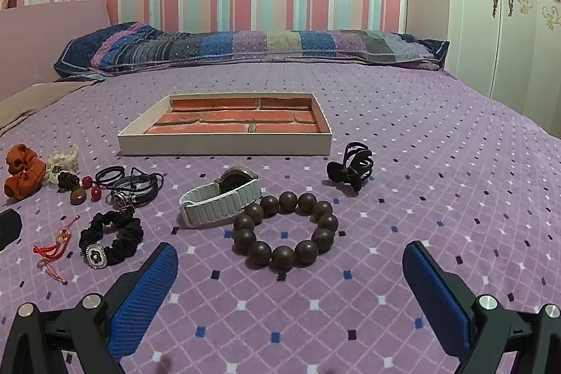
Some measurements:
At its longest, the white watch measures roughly 85 mm.
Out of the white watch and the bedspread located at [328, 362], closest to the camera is the bedspread.
